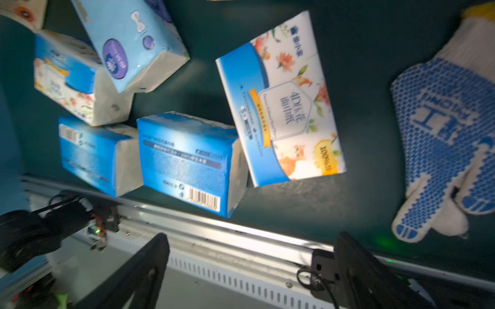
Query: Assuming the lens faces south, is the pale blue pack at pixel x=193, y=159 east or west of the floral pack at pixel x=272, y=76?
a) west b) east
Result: b
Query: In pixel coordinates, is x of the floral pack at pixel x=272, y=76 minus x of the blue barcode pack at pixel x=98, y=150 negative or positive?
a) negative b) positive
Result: b
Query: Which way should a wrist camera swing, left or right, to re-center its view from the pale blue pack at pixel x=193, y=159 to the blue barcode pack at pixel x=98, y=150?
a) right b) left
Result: b
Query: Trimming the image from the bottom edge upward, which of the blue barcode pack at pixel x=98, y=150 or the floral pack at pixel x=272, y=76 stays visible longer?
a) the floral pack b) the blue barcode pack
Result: a
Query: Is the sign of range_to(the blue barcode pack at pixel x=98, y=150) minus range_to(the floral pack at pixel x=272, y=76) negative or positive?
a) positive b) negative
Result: a
